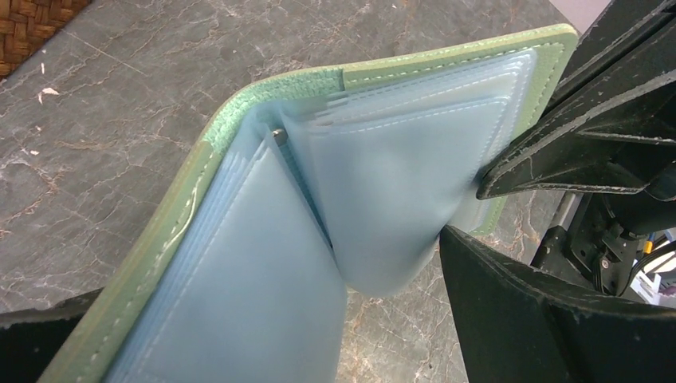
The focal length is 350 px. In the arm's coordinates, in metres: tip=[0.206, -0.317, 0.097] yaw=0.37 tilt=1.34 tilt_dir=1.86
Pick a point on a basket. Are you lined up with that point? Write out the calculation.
Basket: at (31, 17)
Spot straight below the gripper: (339, 235)
Offset right in the image ≈ -0.172 m
Offset up in the image ≈ 0.132 m
Image right, in the arm's axes = (cos(yaw), sin(yaw)) = (cos(0.37), sin(0.37)) = (0.932, 0.362)
Image up, in the arm's axes = (-sin(yaw), cos(yaw)) = (-0.362, 0.932)
Move = offset right × image right + offset up × image up = -0.172 × (0.932, 0.362) + 0.132 × (-0.362, 0.932) = (-0.208, 0.061) m
Target = tip + move = (0.206, -0.317) + (-0.208, 0.061) = (-0.002, -0.256) m
Distance to move = √((-0.208)² + 0.061²) = 0.217 m
Lined up (within 0.02 m)? 0.217 ≥ 0.02, so no
